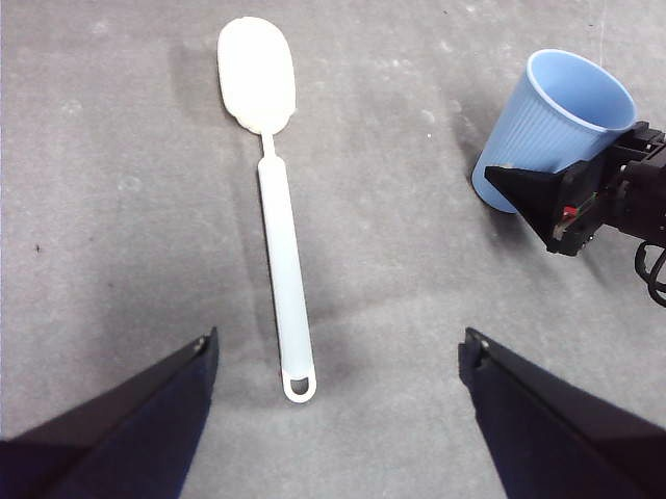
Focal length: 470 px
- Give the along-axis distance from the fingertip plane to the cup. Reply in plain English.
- Approximately 0.19m.
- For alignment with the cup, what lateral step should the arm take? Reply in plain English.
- Probably 0.14m to the right.
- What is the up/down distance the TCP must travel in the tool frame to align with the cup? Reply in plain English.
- You need 0.04m up.
